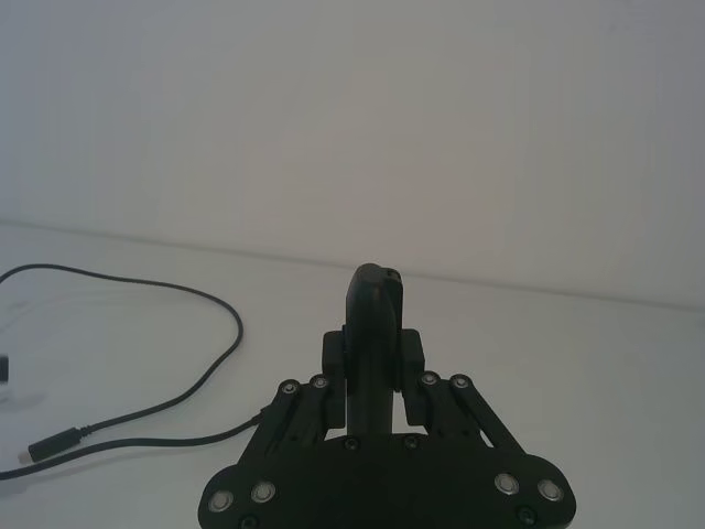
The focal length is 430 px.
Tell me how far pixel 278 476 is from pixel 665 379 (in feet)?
1.315

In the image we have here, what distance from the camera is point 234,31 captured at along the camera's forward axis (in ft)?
1.372

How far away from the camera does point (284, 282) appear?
1.543 ft

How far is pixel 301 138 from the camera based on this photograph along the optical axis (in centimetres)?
46.1

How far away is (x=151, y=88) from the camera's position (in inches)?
17.98

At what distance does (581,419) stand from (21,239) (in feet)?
2.049

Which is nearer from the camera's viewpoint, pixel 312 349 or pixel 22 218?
pixel 312 349

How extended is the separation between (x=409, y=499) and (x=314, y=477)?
2.2 centimetres

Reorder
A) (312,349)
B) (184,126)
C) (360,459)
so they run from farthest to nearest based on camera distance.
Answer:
(184,126) → (312,349) → (360,459)

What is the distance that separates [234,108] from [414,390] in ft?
1.306

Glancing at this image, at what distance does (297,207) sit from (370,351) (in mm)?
366

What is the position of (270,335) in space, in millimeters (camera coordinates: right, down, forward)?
(-77, 65, 396)

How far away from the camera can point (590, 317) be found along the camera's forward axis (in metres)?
0.443

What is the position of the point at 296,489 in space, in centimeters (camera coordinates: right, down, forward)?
(-1.3, 5.1, 9.8)

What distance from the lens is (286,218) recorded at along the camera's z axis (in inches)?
20.11

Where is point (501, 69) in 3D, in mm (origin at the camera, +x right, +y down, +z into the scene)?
(137, -182, 402)

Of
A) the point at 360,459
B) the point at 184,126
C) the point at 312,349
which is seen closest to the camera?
the point at 360,459

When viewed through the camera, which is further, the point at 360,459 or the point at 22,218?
the point at 22,218

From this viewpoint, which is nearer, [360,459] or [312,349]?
[360,459]

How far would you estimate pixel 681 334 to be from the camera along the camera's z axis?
428 mm

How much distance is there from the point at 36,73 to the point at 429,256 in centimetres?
47.7

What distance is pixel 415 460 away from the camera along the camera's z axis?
0.106 m

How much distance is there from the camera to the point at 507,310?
1.472 ft
